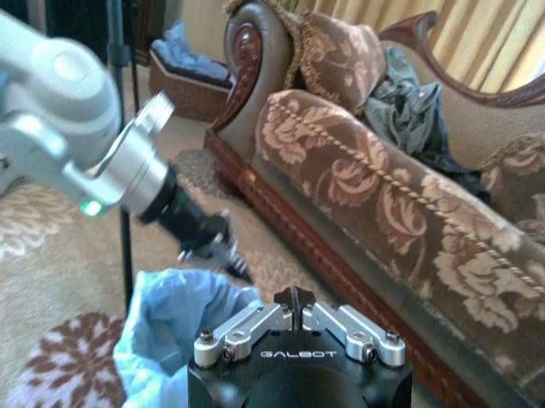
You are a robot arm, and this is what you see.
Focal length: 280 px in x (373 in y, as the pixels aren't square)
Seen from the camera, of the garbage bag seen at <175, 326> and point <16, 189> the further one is point <16, 189>.
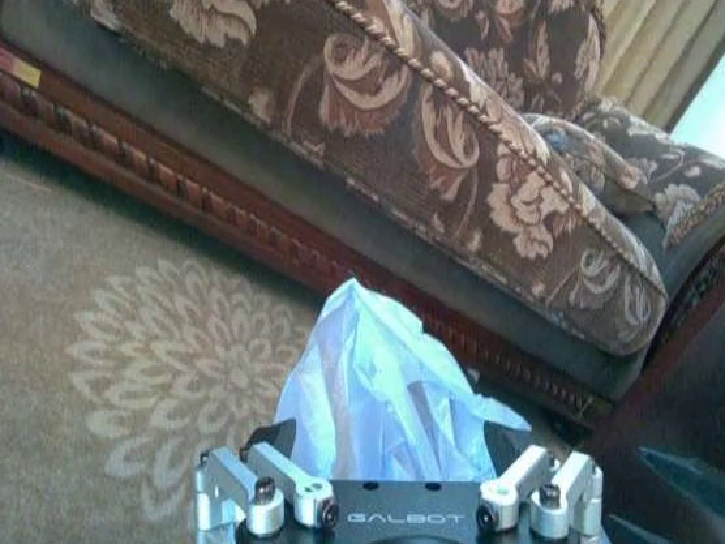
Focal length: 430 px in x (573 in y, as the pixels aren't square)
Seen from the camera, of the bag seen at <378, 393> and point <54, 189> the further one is point <54, 189>.
